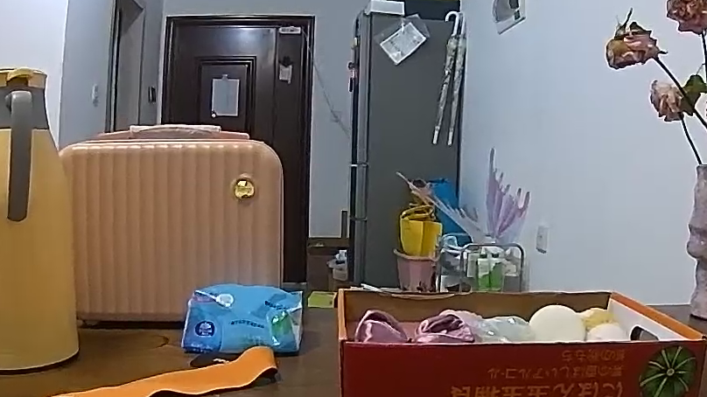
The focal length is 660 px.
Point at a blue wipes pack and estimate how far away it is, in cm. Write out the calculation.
Location: (241, 320)
Endpoints: (184, 319), (301, 323)
Size in the image = √((301 − 184)² + (323 − 319)²) = 117 px
Actual size ≈ 13.1 cm
Depth = focal length × actual size / size in the image = 660 × 13.1 / 117 = 73.9 cm
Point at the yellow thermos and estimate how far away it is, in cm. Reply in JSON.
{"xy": [10, 222], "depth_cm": 56.1}
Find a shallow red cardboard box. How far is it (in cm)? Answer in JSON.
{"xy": [521, 388], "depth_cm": 52.6}
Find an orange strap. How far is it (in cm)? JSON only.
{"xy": [158, 384], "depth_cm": 58.1}
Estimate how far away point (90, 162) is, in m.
0.743
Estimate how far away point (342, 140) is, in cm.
499.8
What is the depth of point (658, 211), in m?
1.528
